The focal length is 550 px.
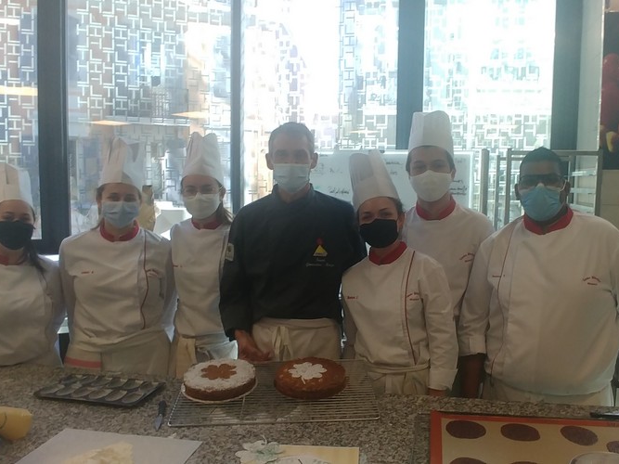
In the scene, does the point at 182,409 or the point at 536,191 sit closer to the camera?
the point at 182,409

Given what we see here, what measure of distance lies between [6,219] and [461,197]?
227cm

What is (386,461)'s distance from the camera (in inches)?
44.8

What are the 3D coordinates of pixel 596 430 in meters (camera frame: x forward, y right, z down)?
(1.22, 0.66, 0.46)

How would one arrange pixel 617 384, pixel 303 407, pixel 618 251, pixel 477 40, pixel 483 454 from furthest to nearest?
pixel 477 40, pixel 617 384, pixel 618 251, pixel 303 407, pixel 483 454

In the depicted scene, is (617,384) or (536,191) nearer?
(536,191)

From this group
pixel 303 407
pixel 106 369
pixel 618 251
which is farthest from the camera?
pixel 106 369

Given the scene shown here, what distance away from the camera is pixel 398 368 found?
171cm

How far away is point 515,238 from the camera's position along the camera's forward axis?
1.82 m

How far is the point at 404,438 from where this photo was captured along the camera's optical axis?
1.23m

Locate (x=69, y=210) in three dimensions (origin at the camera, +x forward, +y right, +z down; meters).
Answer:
(3.43, -1.44, -0.13)

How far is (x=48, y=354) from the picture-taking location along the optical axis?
2.04 metres

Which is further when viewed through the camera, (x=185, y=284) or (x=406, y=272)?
(x=185, y=284)

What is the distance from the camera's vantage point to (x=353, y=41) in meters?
3.39

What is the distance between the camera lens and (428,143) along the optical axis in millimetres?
2156

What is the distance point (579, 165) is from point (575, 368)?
1.74 meters

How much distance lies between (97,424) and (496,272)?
1272 mm

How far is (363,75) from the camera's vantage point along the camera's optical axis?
3.38 metres

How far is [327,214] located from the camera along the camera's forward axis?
199cm

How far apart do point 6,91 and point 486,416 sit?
3.24 m

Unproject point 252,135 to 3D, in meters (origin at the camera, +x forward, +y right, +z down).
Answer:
(3.51, -0.35, -0.61)

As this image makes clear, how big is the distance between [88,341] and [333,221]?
3.22 ft

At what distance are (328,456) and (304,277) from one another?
0.83 metres
